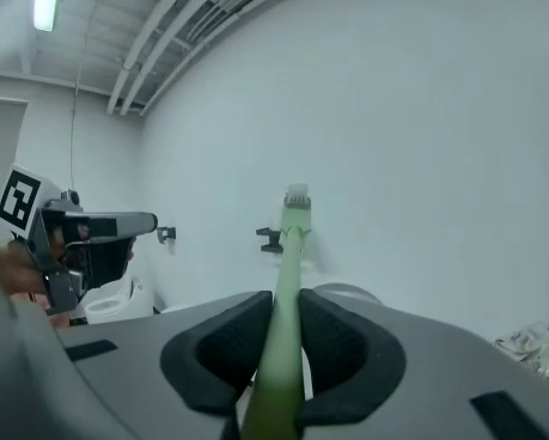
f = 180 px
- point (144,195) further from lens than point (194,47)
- yep
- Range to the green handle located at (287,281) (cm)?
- 12.3 centimeters
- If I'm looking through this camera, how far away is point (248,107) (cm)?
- 88.2 centimeters
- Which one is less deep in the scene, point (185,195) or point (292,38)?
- point (292,38)
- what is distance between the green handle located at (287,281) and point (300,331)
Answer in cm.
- 3.4 centimeters
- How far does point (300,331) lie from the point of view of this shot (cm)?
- 10.2 centimeters
